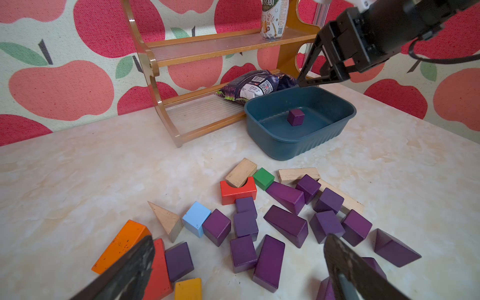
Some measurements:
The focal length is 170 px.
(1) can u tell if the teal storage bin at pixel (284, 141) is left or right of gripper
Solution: right
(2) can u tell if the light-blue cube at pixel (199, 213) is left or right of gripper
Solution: left
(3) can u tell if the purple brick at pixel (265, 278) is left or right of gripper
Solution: right
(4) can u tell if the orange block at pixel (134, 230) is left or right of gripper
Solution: left
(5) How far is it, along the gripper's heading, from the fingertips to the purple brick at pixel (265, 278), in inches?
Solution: 1.8 inches
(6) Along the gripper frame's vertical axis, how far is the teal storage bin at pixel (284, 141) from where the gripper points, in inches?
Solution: down 1.6 inches
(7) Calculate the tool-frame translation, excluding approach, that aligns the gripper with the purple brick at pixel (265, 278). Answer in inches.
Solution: right 1.3 inches and down 5.0 inches
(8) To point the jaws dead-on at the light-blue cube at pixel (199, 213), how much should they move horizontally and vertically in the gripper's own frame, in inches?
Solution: left 2.1 inches and down 4.0 inches
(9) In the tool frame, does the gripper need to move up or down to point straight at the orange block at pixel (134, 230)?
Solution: down
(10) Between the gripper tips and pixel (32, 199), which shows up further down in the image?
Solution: the gripper tips
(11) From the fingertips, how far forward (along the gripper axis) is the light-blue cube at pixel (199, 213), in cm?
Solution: 11.2 centimeters
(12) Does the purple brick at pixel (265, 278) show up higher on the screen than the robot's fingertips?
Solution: no
